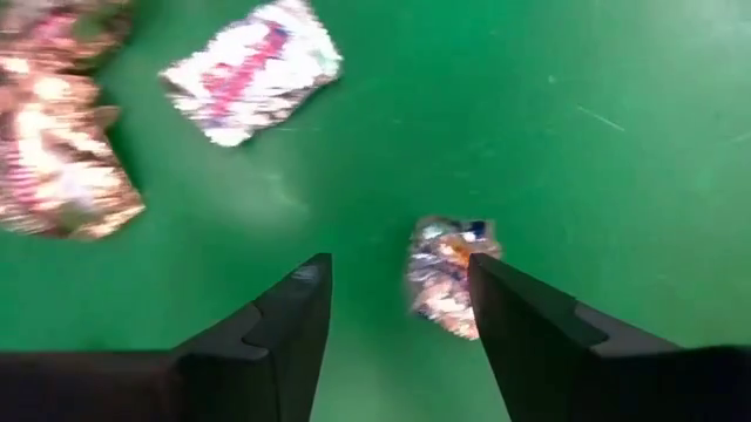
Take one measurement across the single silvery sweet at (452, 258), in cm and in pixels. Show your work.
Physical size ≈ 3.5 cm
Edges: (435, 321), (463, 221)
Size in pixels = √((463 − 435)² + (321 − 221)²) = 104 px
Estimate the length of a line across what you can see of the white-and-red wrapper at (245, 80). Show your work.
Physical size ≈ 5.3 cm
Edges: (187, 119), (324, 28)
Size in pixels = √((324 − 187)² + (119 − 28)²) = 164 px
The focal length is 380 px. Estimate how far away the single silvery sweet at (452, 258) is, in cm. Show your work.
Distance from the camera = focal length × physical size ÷ size in pixels = 380 × 3.5 ÷ 104 = 12.8 cm
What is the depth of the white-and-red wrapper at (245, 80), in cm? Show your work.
Distance from the camera = focal length × physical size ÷ size in pixels = 380 × 5.3 ÷ 164 = 12.3 cm
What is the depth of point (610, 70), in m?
0.135
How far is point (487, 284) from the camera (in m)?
0.093
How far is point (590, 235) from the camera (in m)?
0.134
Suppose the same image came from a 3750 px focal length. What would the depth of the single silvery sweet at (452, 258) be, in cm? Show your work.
Distance from the camera = focal length × physical size ÷ size in pixels = 3750 × 3.5 ÷ 104 = 126.2 cm
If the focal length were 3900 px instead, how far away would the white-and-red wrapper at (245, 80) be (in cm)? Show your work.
Distance from the camera = focal length × physical size ÷ size in pixels = 3900 × 5.3 ÷ 164 = 126.0 cm
